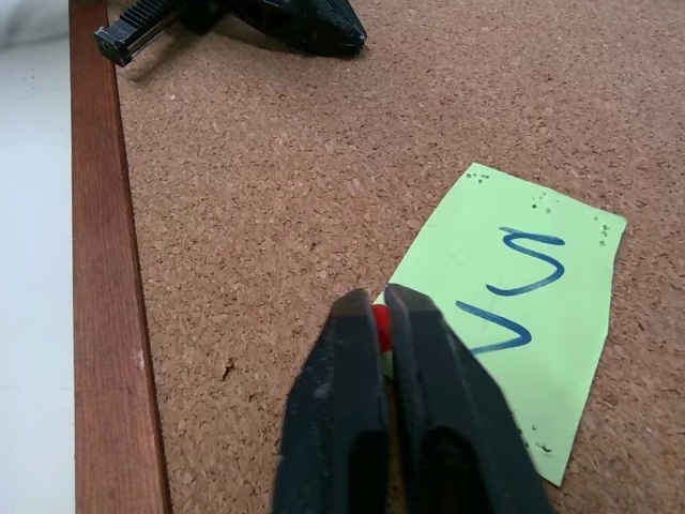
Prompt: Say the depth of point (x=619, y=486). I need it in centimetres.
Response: approximately 8.6 centimetres

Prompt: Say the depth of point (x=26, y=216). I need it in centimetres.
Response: approximately 13.7 centimetres

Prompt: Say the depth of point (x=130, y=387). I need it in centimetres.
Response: approximately 10.0 centimetres

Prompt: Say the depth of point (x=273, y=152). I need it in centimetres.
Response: approximately 14.5 centimetres

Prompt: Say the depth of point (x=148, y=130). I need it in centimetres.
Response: approximately 15.6 centimetres

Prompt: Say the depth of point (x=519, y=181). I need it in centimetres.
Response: approximately 13.3 centimetres

